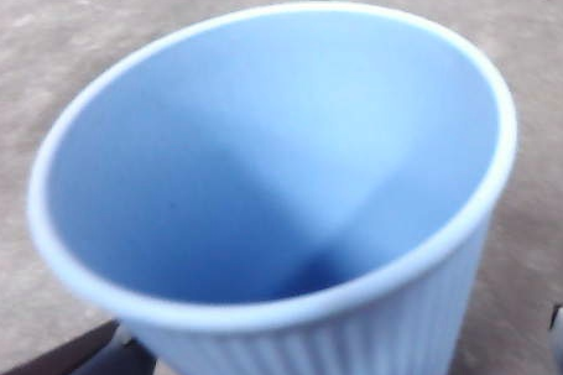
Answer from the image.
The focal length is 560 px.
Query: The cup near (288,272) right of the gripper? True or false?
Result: False
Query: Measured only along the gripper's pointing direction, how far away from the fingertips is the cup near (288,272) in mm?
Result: About 35 mm.
